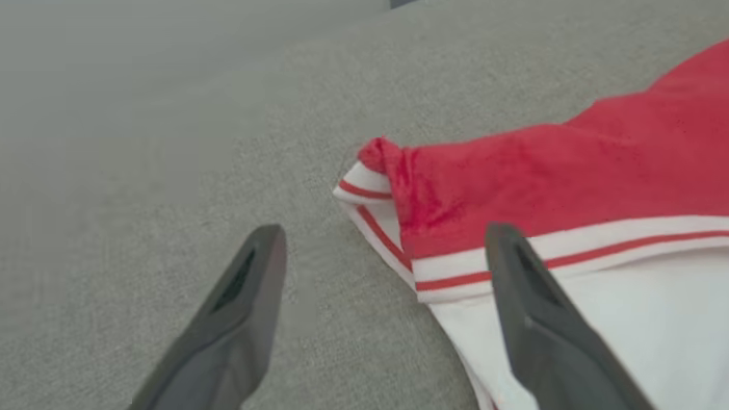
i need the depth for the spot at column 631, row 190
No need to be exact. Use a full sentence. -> The z-distance from the camera to the spot at column 631, row 190 is 7 inches.
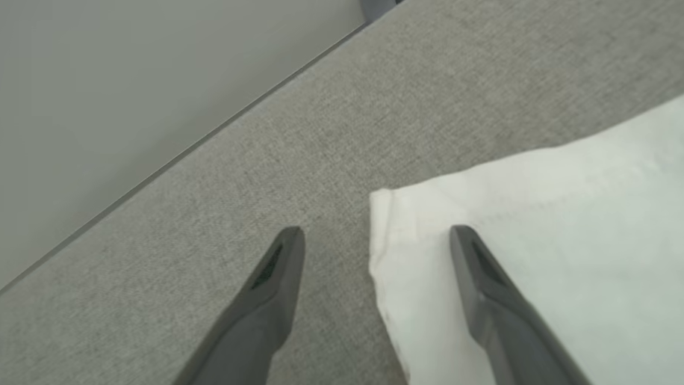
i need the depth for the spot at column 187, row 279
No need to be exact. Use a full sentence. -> The z-distance from the camera to the spot at column 187, row 279 is 5 inches.
